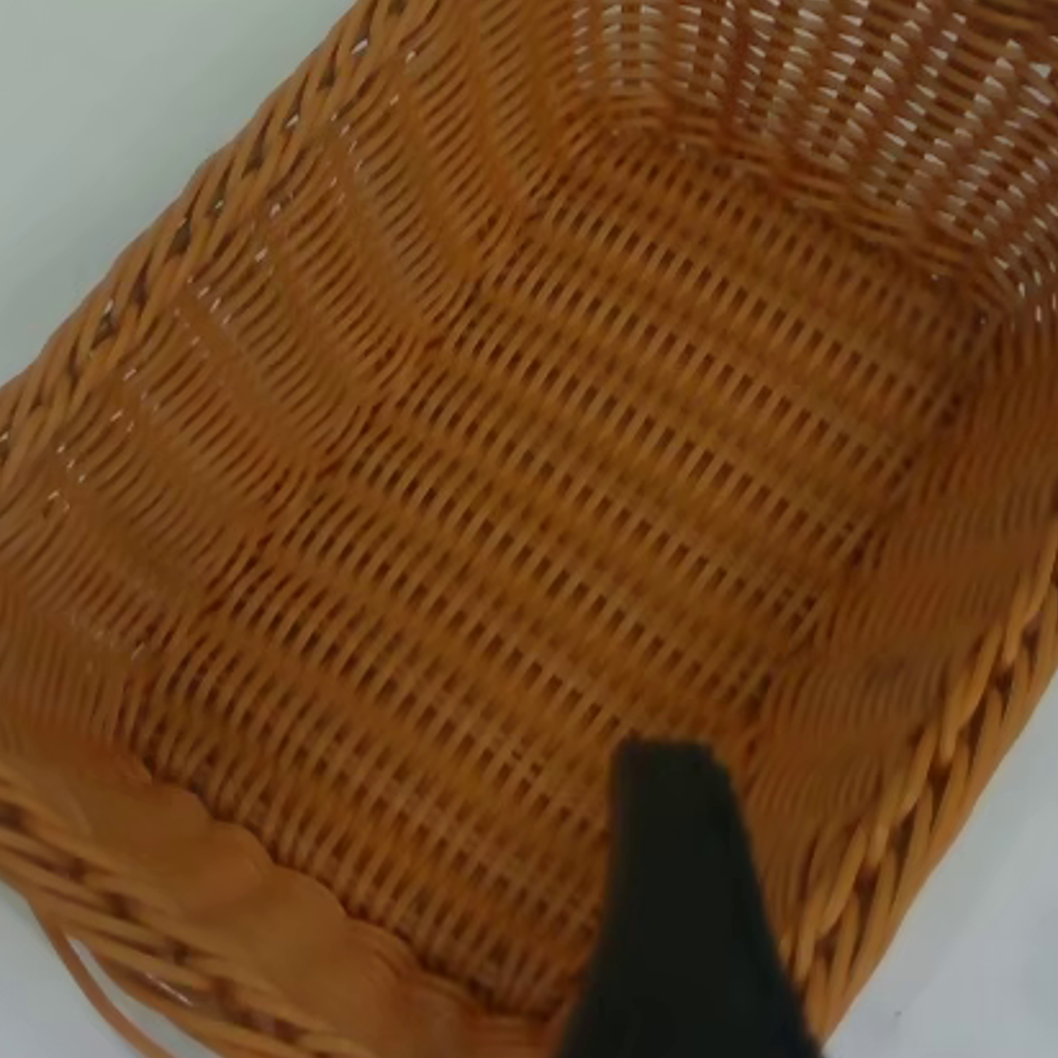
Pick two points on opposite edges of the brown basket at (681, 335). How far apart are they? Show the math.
Physical size ≈ 24.3 cm
Opposite edges: (168, 214), (1013, 736)
Size in the image = √((1013 - 168)² + (736 - 214)²) = 993 px
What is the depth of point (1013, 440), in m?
0.402
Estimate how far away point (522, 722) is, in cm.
42.4
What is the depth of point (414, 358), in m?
0.473
